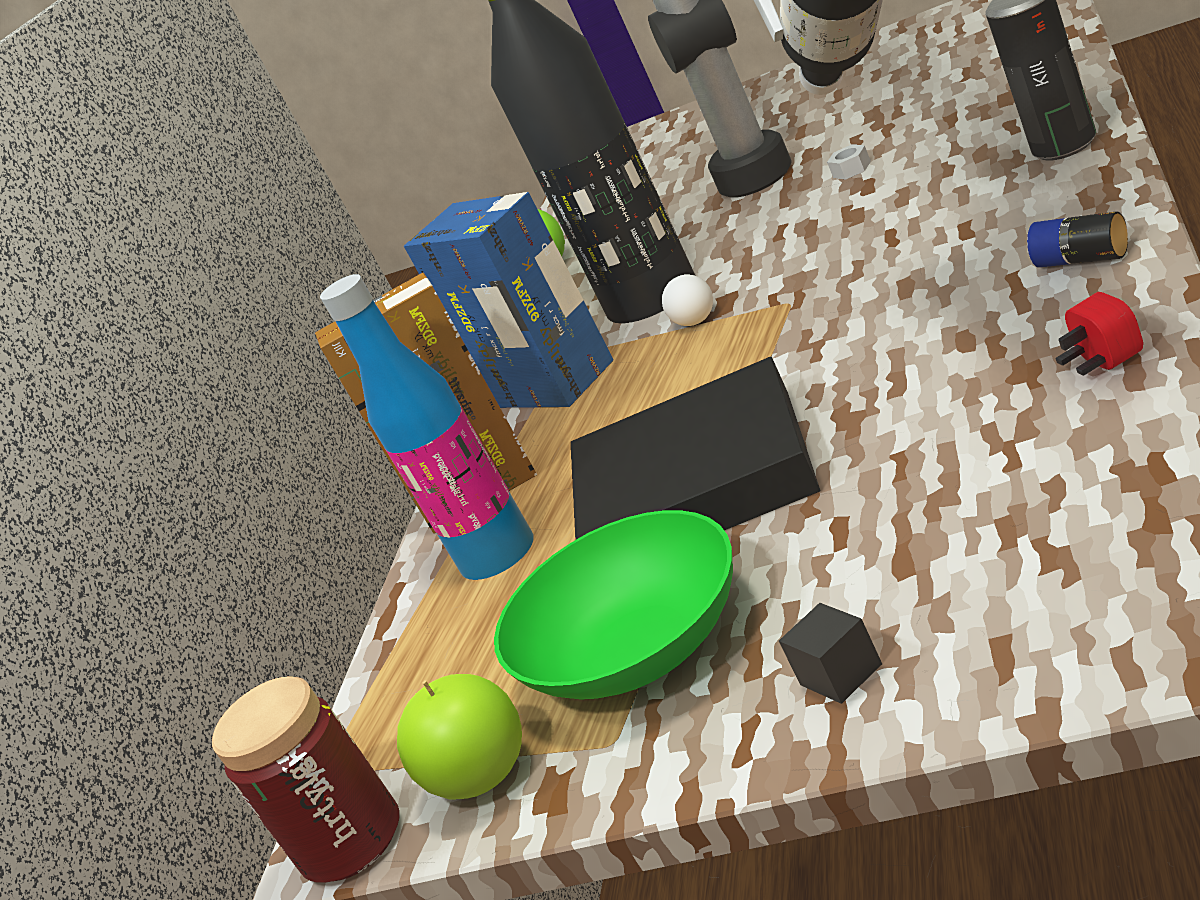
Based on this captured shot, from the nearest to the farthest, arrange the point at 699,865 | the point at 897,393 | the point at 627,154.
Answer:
1. the point at 897,393
2. the point at 627,154
3. the point at 699,865

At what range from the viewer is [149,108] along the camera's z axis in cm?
159.8

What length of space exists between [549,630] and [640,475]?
0.137m

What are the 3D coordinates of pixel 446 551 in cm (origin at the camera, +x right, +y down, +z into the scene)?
(-11.5, 7.6, 115.4)

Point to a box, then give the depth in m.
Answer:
[697, 455], 1.038 m

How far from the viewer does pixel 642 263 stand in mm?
1321

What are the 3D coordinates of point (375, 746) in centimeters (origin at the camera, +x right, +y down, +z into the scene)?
(-14.3, 18.9, 98.1)

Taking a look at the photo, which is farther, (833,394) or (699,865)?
(699,865)

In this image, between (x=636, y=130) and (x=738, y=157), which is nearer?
(x=738, y=157)

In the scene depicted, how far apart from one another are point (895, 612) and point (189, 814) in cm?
73.9

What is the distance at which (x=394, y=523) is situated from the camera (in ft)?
5.991

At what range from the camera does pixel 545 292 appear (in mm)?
1242

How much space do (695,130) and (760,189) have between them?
0.259 meters

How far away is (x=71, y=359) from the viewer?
1.366 meters

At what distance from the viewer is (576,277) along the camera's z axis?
1.496 meters

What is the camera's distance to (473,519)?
1.071 metres

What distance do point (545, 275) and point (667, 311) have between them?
0.109 meters

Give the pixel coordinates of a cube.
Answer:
(830, 652)

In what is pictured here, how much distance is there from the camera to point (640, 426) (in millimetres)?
1109
